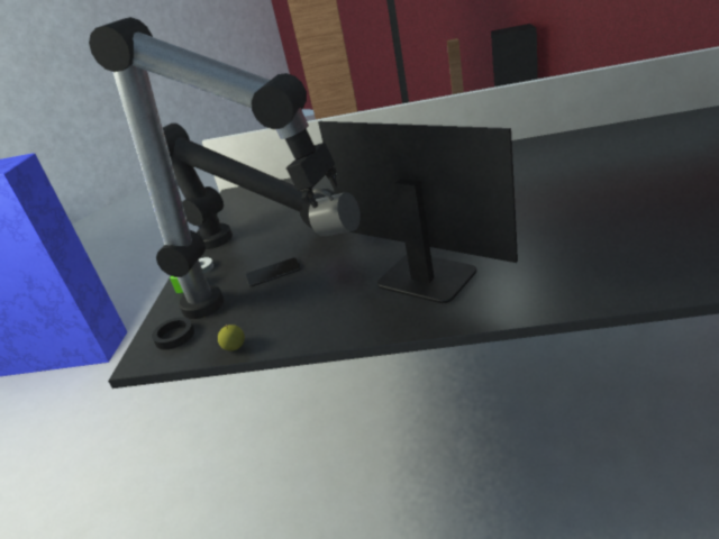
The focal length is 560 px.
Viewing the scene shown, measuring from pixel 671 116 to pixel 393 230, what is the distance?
51.28 inches

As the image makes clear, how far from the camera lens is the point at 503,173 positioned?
114.7 centimetres

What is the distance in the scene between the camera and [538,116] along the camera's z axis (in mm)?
2084

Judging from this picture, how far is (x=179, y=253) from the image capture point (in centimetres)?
138.9

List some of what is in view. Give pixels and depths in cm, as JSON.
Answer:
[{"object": "mug", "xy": [334, 213], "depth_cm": 123.2}, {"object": "monitor", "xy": [429, 197], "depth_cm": 129.6}, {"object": "phone", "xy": [273, 272], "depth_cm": 161.1}]

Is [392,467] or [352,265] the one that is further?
[392,467]

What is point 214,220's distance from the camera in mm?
1824

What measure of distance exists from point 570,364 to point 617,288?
3.166 ft

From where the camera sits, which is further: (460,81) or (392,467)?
(460,81)

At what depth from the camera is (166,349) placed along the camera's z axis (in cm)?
140.0

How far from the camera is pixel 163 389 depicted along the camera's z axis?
249.2 cm

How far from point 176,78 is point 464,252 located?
2.421ft

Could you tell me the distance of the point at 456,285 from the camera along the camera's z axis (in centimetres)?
137.8

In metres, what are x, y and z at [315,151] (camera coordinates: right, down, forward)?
(-0.096, -0.258, 1.215)

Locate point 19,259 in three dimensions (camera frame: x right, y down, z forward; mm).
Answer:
(-1482, -42, 2437)

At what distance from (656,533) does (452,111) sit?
150.5cm

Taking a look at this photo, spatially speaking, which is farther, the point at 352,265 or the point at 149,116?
the point at 352,265

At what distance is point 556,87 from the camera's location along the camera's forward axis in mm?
2026
